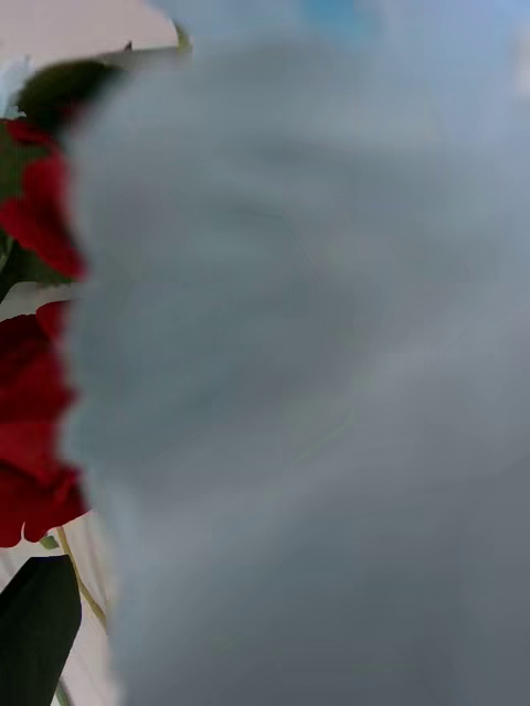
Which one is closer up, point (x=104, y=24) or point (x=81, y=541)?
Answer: Point (x=104, y=24)
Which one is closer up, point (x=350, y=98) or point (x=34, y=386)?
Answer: Point (x=350, y=98)
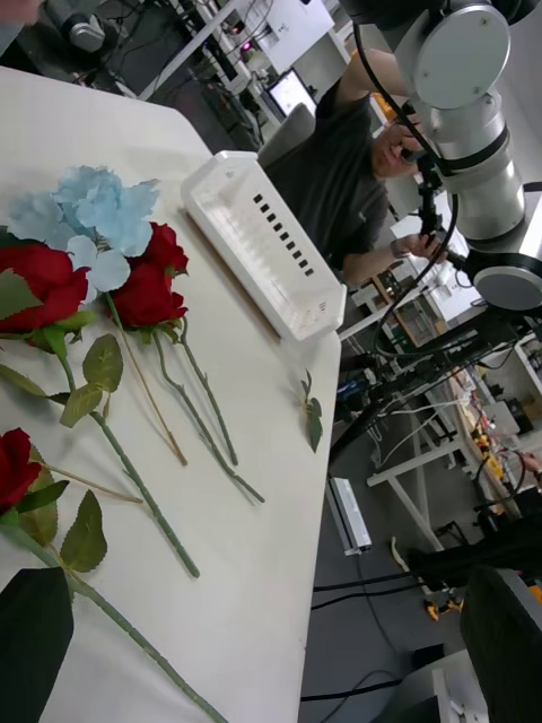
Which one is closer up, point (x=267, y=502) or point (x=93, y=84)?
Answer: Point (x=267, y=502)
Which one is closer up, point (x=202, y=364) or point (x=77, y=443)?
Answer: Point (x=77, y=443)
